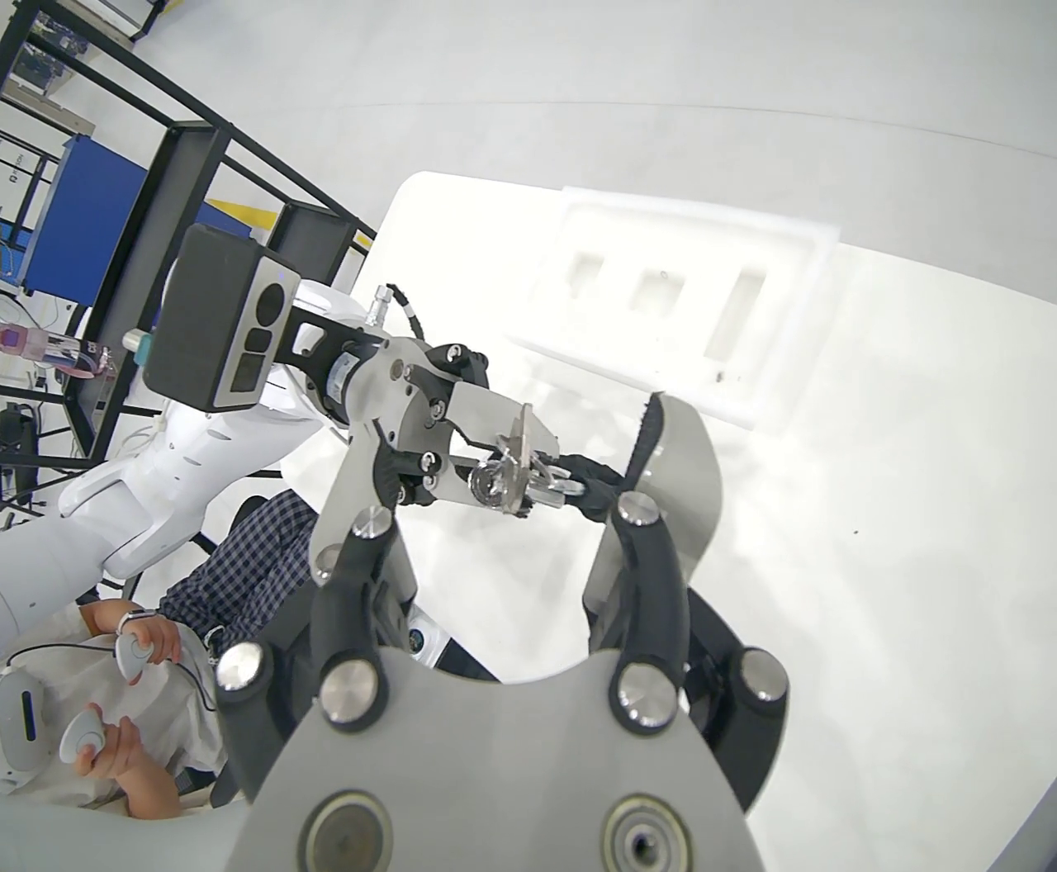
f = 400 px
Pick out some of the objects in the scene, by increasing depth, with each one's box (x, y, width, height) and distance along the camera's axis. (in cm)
1. white foam tray: [509, 188, 330, 241], 40.4 cm
2. black metal rack: [0, 0, 375, 470], 107.7 cm

